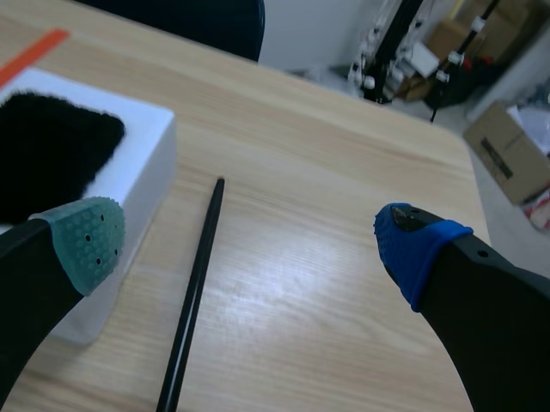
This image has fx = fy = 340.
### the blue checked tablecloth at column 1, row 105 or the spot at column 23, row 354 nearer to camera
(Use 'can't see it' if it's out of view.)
can't see it

### dist the spot at column 289, row 174 to the rod at column 193, row 284 in cm? (Use 'can't see it' if it's out of view.)
15.4cm

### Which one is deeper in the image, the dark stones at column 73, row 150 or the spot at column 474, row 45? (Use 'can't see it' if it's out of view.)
can't see it

